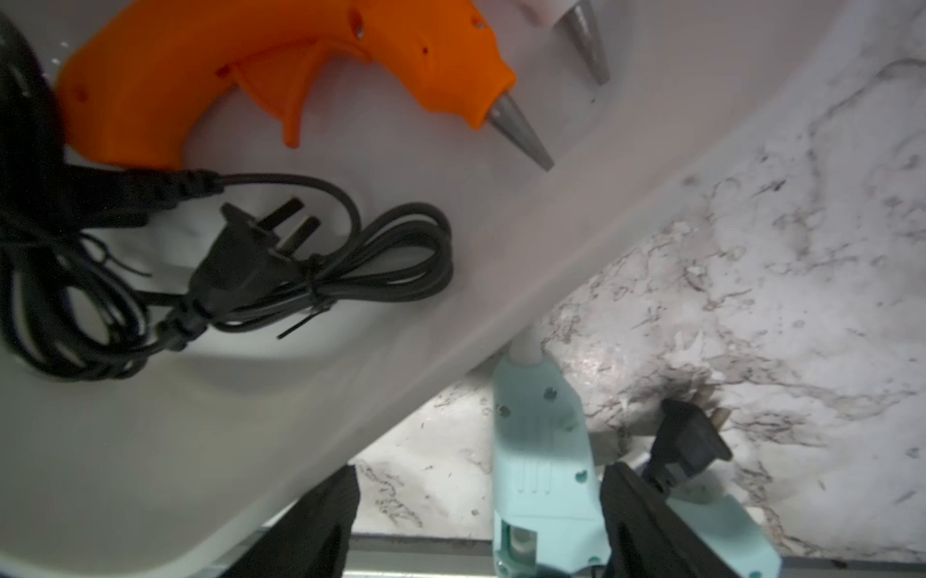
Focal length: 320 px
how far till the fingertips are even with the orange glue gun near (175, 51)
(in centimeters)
4.5 cm.
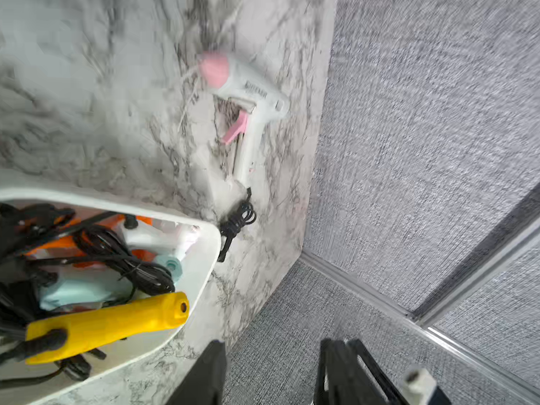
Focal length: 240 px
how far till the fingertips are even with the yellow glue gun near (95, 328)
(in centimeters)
4.5 cm.
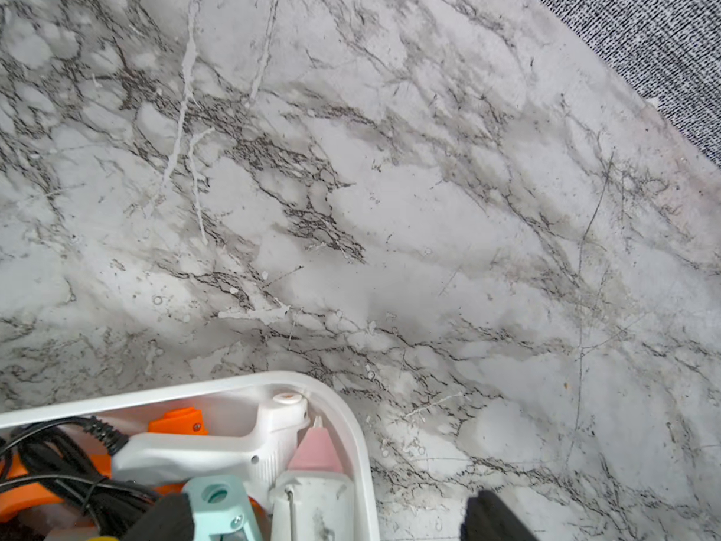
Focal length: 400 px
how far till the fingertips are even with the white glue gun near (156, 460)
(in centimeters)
8.0 cm.
